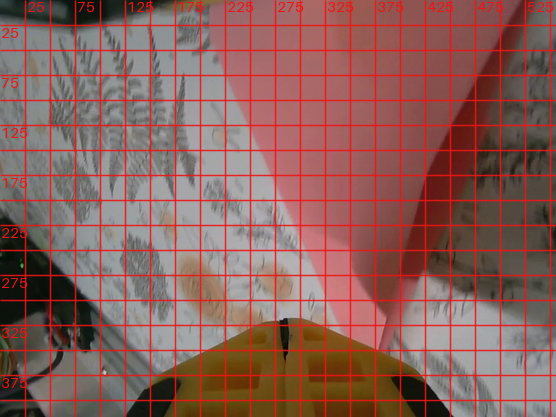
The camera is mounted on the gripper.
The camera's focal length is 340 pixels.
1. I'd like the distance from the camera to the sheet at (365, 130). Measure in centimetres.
10.1 cm
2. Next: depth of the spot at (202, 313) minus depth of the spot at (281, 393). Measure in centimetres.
13.5 cm
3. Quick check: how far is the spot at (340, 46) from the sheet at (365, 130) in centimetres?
2.5 cm
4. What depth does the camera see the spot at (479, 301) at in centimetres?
9.7 cm
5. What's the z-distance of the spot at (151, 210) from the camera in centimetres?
19.2 cm
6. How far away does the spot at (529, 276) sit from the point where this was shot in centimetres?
8.8 cm
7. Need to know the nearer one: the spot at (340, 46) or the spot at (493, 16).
The spot at (493, 16)
